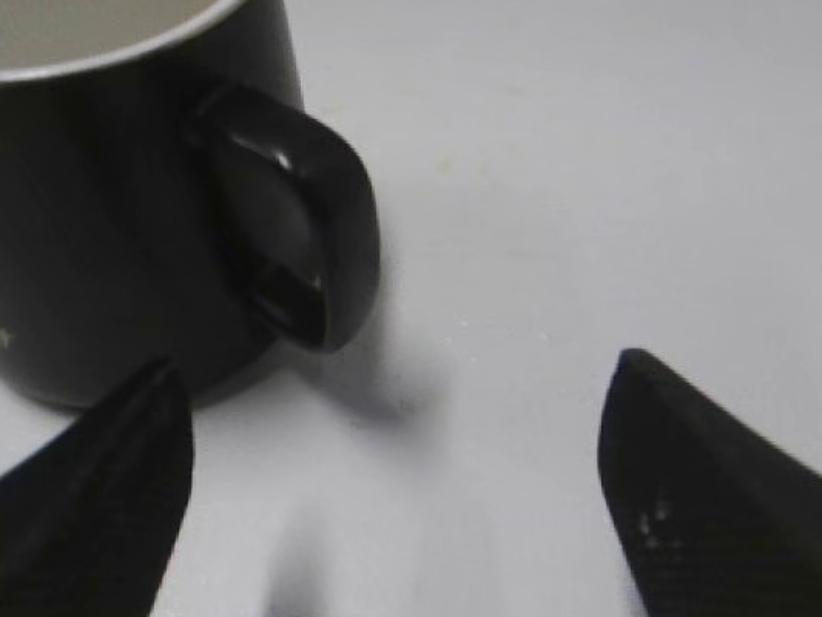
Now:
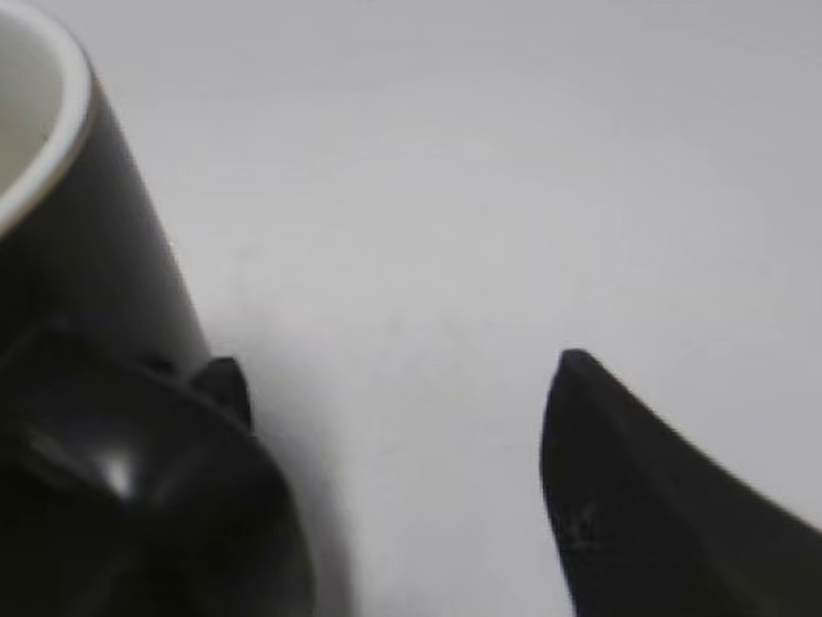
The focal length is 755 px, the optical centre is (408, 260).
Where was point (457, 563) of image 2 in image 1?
[486, 308]
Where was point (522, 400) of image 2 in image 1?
[541, 215]
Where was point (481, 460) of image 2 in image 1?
[508, 250]
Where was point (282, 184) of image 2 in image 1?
[363, 59]
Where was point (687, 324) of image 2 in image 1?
[674, 173]
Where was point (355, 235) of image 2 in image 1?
[420, 99]
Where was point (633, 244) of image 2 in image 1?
[640, 116]
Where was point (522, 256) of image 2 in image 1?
[550, 120]
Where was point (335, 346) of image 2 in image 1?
[403, 173]
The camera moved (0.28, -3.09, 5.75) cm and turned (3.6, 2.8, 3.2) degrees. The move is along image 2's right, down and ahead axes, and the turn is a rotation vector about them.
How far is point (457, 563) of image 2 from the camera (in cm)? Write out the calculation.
Same point in image 1: (486, 308)
Lens distortion: small
Without the rotation = (486, 308) rotated by (-3.6, -2.8, -3.2) degrees = (453, 352)
Parallax in y = 352 − 563 = -211 px
Pixels from centre = 352 − 260 = 92 px
Depth = (focal length × move down − pixels from centre × move ahead) ÷ parallax = (755 × (-3.09) − 92 × 5.75) ÷ (-211) = (-2332.95 − 529) ÷ (-211) = -2861.95 ÷ (-211) = 13.6 cm
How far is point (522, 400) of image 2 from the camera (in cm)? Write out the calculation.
Same point in image 1: (541, 215)
Lens distortion: small
Without the rotation = (541, 215) rotated by (-3.6, -2.8, -3.2) degrees = (502, 256)
Parallax in y = 256 − 400 = -144 px
Pixels from centre = 256 − 260 = -4 px
Depth = (focal length × move down − pixels from centre × move ahead) ÷ parallax = (755 × (-3.09) − (-4) × 5.75) ÷ (-144) = (-2332.95 − (-23)) ÷ (-144) = -2309.95 ÷ (-144) = 16.0 cm
